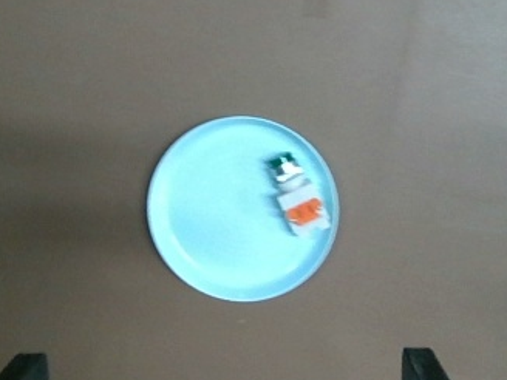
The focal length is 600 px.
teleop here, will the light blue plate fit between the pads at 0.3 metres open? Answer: yep
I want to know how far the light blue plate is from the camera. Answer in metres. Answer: 0.601
